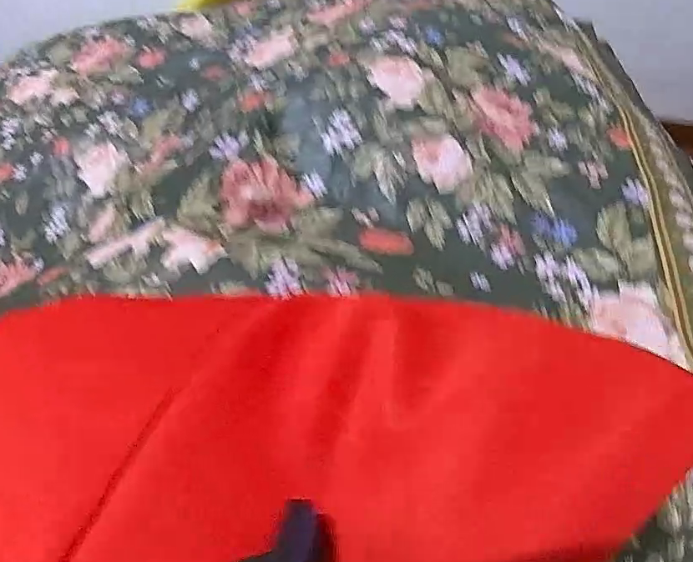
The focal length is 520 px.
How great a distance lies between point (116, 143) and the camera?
1.328 ft

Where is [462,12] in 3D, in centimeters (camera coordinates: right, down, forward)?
(9.3, -24.2, 40.1)

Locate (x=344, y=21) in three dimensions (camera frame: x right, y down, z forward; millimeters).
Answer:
(-6, -229, 407)

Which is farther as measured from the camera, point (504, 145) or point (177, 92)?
point (177, 92)

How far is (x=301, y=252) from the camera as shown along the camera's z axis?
0.23 metres

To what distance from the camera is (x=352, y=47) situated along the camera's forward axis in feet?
1.13

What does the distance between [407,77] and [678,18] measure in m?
1.13

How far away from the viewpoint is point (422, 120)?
305 mm

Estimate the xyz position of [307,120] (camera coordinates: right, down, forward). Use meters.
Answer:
(-0.025, -0.100, 0.307)

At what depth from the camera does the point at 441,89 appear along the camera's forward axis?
32.0 centimetres

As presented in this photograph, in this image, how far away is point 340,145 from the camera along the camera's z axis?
0.980 ft

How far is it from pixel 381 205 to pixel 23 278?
301 mm

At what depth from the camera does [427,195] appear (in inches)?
11.18

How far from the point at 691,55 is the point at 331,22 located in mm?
1129

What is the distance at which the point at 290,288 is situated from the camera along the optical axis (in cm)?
20.0

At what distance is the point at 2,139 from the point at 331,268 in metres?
0.41

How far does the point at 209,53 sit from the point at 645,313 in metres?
0.44

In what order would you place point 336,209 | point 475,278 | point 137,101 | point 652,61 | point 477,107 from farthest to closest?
point 652,61, point 137,101, point 477,107, point 336,209, point 475,278

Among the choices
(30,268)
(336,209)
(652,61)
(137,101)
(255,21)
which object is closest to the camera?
(336,209)

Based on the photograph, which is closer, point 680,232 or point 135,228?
point 680,232

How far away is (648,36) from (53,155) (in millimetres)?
1273

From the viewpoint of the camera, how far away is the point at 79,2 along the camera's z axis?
1.08 meters

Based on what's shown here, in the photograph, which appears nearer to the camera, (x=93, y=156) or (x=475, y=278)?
(x=475, y=278)
